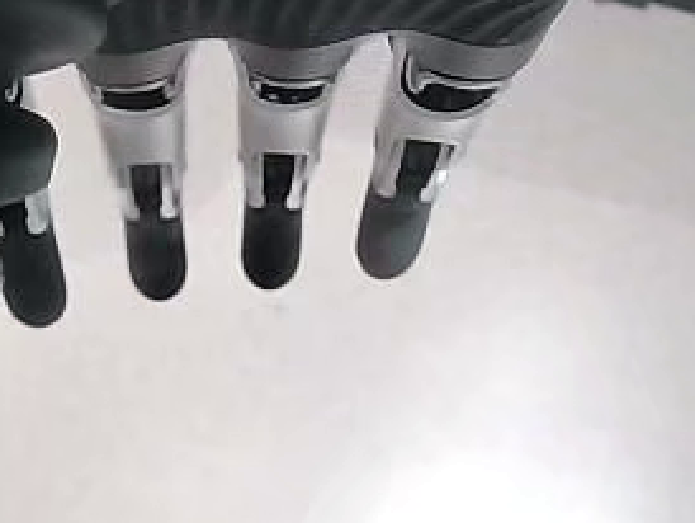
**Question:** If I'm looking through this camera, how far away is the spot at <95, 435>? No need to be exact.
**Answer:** 543 millimetres

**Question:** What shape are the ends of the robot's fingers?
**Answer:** Rounded

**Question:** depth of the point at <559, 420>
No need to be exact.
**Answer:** 604 millimetres

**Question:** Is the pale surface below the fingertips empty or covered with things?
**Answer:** Empty

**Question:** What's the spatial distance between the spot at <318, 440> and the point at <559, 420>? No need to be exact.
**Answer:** 181 millimetres

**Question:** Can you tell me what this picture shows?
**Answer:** A black and silver robotic hand with its fingers pointing down over a plain, pale surface.

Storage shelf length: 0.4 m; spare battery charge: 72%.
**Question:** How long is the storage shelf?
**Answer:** 0.4 m

